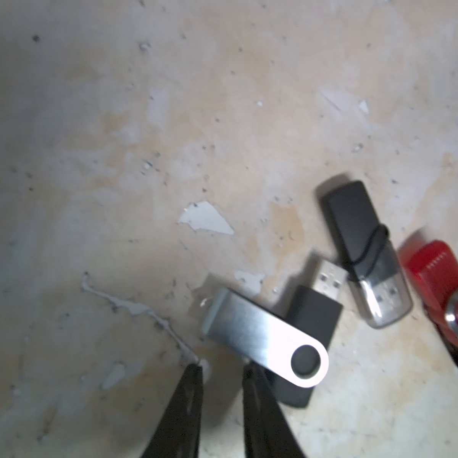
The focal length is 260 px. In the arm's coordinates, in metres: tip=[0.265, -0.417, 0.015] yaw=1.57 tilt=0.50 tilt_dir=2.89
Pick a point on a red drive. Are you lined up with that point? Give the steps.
Red drive: at (455, 306)
Spot straight below the gripper: (228, 374)
Error right in the image ~ 0.087 m
Error up in the image ~ 0.023 m
Image right, in the arm's axes = (cos(yaw), sin(yaw)) = (cos(1.57), sin(1.57)) = (0.001, 1.000)
Image up, in the arm's axes = (-sin(yaw), cos(yaw)) = (-1.000, 0.001)
Move = error right * image right + error up * image up = 0.087 * (0.001, 1.000) + 0.023 * (-1.000, 0.001) = (-0.023, 0.087) m
Target = tip + move = (0.265, -0.417) + (-0.023, 0.087) = (0.242, -0.330) m
Length of the move = sqrt((-0.023)**2 + 0.087**2) = 0.090 m
Lined up (within 0.02 m)? 0.090 >= 0.02, so no
